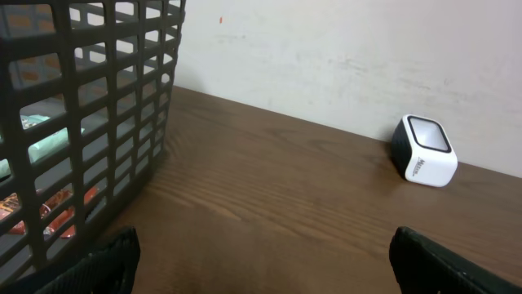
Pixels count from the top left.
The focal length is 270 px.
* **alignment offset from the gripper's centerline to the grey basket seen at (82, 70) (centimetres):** left by 10.5, up by 4.5
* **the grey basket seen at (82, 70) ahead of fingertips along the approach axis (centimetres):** 8.6
